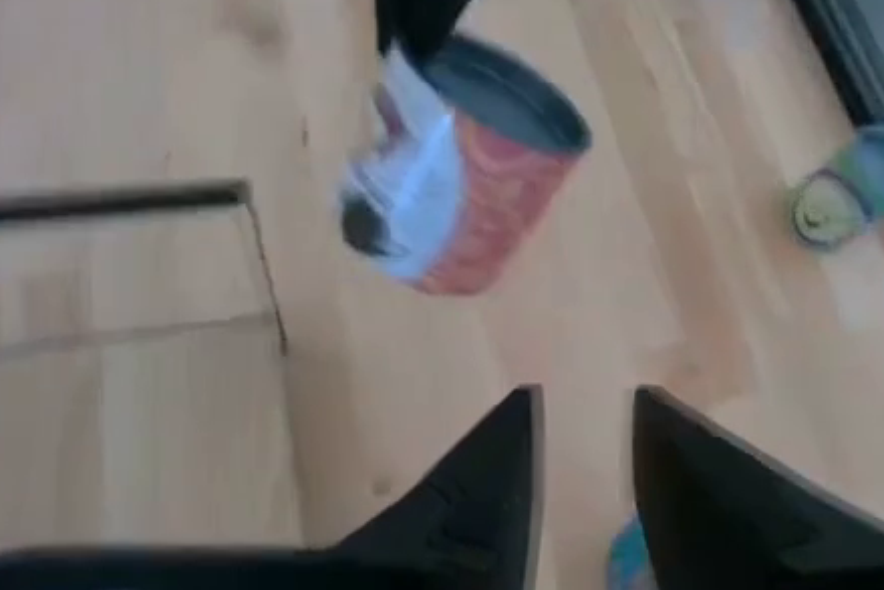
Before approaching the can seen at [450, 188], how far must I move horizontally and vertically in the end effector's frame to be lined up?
Left by 3.0 cm / up by 2.5 cm
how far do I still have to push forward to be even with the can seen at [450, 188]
8.2 cm
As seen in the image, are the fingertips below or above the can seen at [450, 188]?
Below
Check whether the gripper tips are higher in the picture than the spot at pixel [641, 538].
Yes
